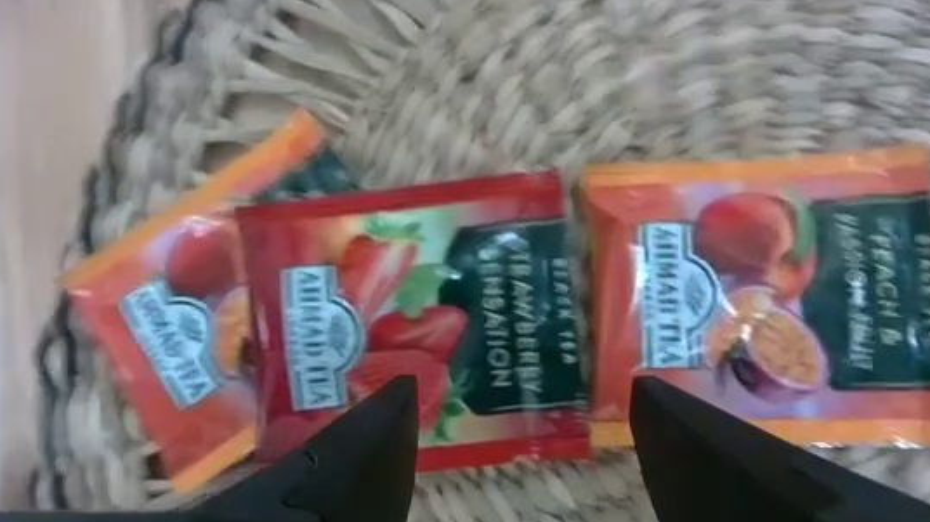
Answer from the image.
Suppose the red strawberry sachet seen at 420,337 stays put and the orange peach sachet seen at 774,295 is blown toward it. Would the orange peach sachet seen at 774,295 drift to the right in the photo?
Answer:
no
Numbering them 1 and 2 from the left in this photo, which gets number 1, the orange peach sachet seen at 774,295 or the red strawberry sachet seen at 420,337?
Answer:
the red strawberry sachet
